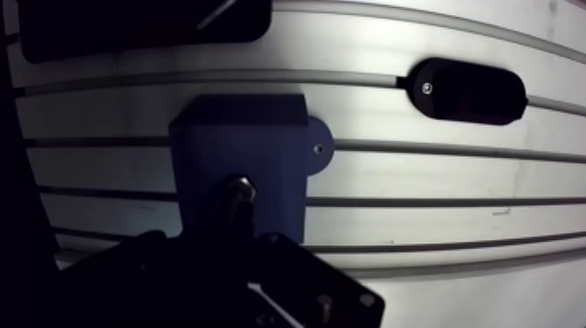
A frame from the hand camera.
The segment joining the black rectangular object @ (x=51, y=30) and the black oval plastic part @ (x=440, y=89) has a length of 11.5 in.
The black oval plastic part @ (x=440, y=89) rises 1.5 in from the table.
